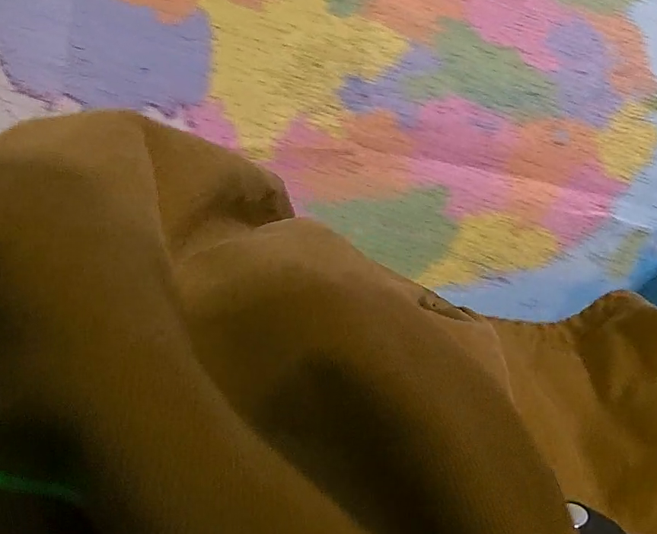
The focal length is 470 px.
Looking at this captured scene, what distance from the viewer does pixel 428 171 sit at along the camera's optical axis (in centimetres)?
33.3

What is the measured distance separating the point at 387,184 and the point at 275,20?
0.149 m

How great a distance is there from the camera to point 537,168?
32.0 cm

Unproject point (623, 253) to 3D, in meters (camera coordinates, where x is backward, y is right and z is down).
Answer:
(-0.326, 0.241, -0.015)

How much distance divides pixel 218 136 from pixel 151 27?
0.348 ft

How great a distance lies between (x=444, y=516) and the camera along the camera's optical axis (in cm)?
6.0

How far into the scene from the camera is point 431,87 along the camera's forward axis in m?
0.308

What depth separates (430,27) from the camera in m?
0.289

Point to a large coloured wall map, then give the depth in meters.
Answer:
(393, 39), 0.296 meters

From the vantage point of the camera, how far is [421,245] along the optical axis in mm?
353

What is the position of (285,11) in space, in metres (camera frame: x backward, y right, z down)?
(-0.294, -0.038, -0.180)

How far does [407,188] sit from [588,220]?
148 millimetres

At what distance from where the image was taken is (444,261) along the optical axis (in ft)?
1.164

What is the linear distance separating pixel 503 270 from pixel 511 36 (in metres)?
0.183

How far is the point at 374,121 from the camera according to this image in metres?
0.323
